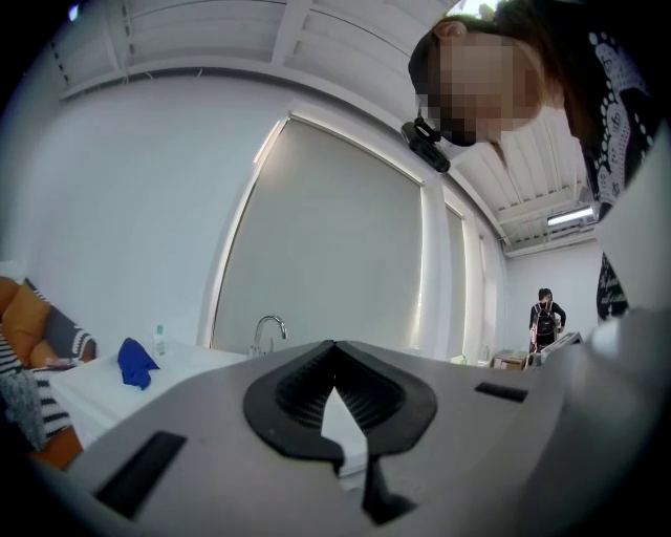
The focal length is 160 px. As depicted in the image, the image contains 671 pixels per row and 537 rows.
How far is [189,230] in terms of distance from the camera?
55.8 cm

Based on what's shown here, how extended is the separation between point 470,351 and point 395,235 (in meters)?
1.858

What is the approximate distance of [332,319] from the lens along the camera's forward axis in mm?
963

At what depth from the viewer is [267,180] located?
3.041ft

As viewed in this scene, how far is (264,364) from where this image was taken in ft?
0.241

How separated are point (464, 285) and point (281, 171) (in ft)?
8.107

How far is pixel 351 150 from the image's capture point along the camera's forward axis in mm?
1264

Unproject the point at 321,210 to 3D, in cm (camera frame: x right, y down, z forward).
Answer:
(-8.2, -36.9, 104.3)

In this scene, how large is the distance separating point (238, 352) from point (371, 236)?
1.161 m

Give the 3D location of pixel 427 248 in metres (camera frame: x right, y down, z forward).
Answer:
(0.943, -0.165, 1.451)

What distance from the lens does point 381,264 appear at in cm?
119.0

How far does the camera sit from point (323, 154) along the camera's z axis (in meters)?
1.130

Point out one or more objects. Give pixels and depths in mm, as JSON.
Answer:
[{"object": "faucet", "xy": [259, 330], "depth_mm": 567}]

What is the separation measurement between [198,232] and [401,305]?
4.665ft

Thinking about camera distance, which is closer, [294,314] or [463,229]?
[294,314]

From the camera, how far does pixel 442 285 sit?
1268 mm

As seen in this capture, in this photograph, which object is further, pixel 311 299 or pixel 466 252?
pixel 466 252

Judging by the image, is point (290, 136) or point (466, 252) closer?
point (290, 136)
